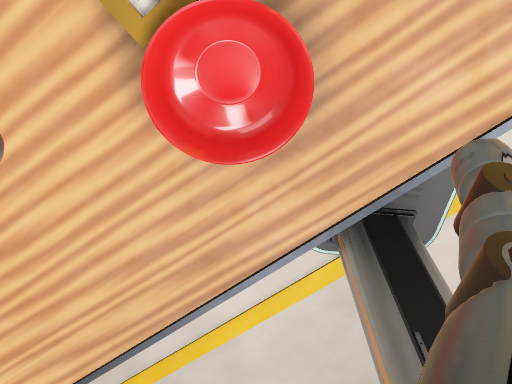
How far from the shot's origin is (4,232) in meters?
0.446

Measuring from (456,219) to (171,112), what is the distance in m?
0.279

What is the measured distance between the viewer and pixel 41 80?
1.193ft

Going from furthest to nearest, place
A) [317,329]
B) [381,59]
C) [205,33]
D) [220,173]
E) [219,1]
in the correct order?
[317,329], [220,173], [381,59], [205,33], [219,1]

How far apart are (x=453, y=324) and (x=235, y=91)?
319mm

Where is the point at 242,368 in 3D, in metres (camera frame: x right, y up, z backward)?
(-0.060, -0.791, -1.954)

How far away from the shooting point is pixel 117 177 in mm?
417

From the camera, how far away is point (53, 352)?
550 millimetres

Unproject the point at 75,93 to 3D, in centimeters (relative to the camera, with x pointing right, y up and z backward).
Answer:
(-15.4, 8.4, -37.1)

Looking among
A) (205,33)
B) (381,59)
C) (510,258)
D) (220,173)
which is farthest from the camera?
(220,173)

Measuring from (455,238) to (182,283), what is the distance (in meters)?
1.372

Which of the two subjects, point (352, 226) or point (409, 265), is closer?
point (409, 265)

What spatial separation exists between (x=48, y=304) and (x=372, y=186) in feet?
1.270

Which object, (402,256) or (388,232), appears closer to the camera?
(402,256)

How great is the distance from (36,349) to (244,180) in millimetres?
356

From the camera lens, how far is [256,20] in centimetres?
32.9

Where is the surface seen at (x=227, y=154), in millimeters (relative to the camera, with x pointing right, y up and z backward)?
(-24, 32, -366)

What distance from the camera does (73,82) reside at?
0.366m

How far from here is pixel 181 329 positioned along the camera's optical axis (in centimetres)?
179.5

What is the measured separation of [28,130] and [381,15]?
12.46 inches

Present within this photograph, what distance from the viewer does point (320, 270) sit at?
1642 millimetres

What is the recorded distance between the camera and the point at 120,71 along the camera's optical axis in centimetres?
36.3

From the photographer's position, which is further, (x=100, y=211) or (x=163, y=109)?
(x=100, y=211)
